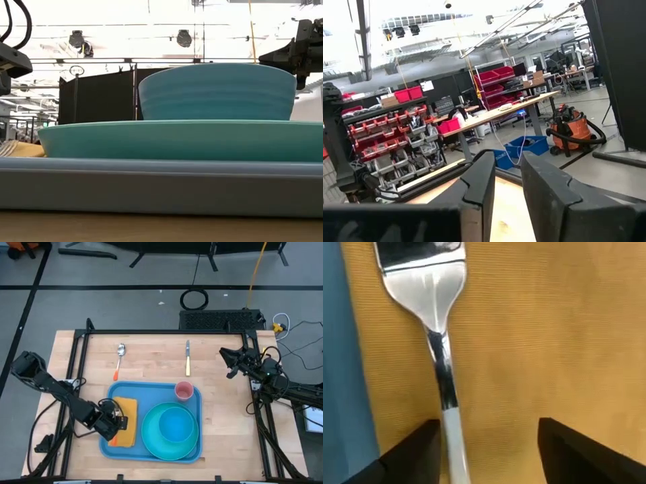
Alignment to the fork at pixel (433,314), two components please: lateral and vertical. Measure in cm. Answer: Jog 1.8 cm to the left and 4.0 cm up.
